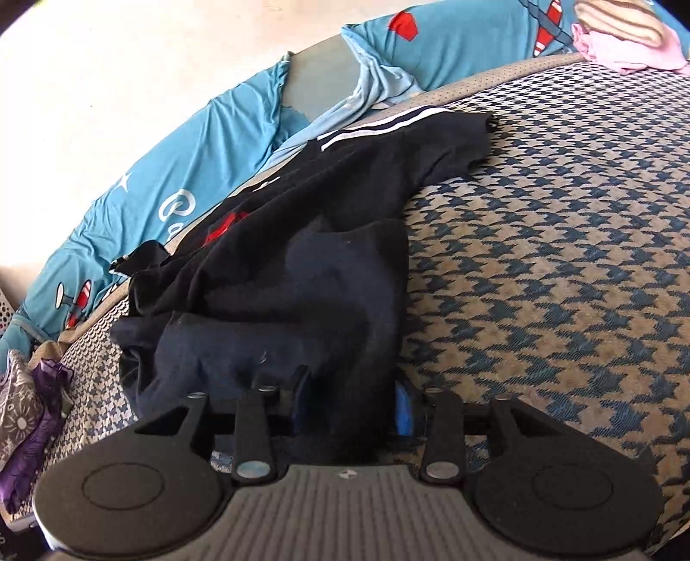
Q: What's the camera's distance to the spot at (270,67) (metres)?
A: 0.409
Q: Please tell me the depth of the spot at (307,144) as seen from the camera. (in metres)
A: 0.420
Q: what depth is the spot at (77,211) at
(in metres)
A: 0.512
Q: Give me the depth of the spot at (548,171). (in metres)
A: 0.218
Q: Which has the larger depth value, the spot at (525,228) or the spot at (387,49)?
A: spot at (387,49)
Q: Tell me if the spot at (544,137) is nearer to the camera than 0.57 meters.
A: Yes
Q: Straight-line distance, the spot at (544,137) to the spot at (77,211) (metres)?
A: 0.845
